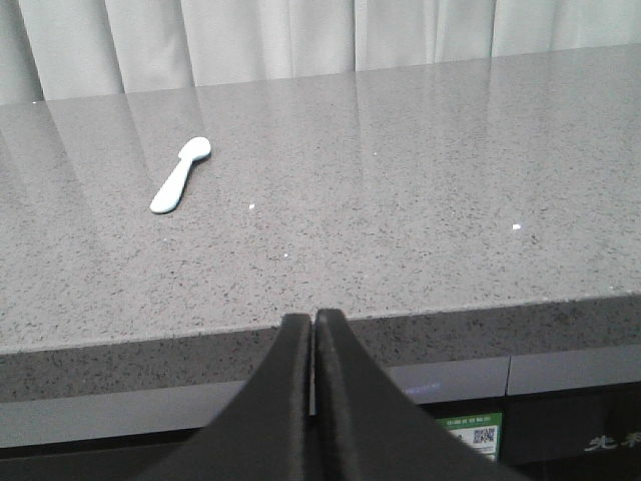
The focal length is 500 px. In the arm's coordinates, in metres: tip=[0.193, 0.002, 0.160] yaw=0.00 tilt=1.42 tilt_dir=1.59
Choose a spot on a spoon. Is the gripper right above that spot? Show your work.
Spoon: pixel (180, 174)
Where the gripper would land: below the picture
Offset right in the picture ≈ -0.122 m
Offset up in the picture ≈ 0.336 m
Picture right, in the arm's axes = (cos(yaw), sin(yaw)) = (cos(0.00), sin(0.00)) = (1.000, 0.000)
Picture up, in the arm's axes = (-sin(yaw), cos(yaw)) = (0.000, 1.000)
Move = offset right * picture right + offset up * picture up = -0.122 * (1.000, 0.000) + 0.336 * (0.000, 1.000) = (-0.122, 0.336) m
Goal = tip + move = (0.193, 0.002) + (-0.122, 0.336) = (0.071, 0.338) m
Length of the move = sqrt((-0.122)^2 + 0.336^2) = 0.357 m
Lined up (within 0.02 m)? 0.357 >= 0.02, so no
